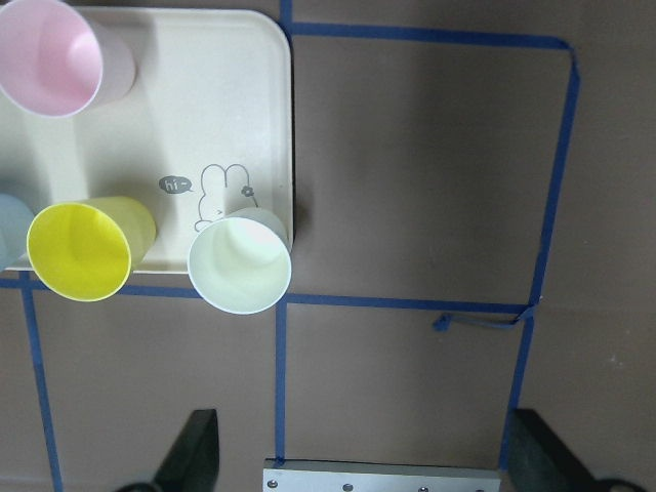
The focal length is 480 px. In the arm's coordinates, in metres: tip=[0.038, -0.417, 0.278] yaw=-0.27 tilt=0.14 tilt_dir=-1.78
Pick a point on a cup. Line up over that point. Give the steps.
Cup: pixel (240, 260)
Going straight down, the gripper lands at: (343, 235)
Error right in the picture ≈ -0.095 m
Error up in the picture ≈ -0.022 m
Picture right, in the arm's axes = (cos(yaw), sin(yaw)) = (cos(-0.27), sin(-0.27)) = (0.964, -0.267)
Picture up, in the arm's axes = (-sin(yaw), cos(yaw)) = (0.267, 0.964)
Move = error right × picture right + error up × picture up = -0.095 × (0.964, -0.267) + (-0.022) × (0.267, 0.964) = (-0.097, 0.004) m
Goal = tip + move = (0.038, -0.417) + (-0.097, 0.004) = (-0.059, -0.413) m
Distance to move = √((-0.097)² + 0.004²) = 0.097 m
Lined up already (within 0.02 m)? 0.097 ≥ 0.02, so no
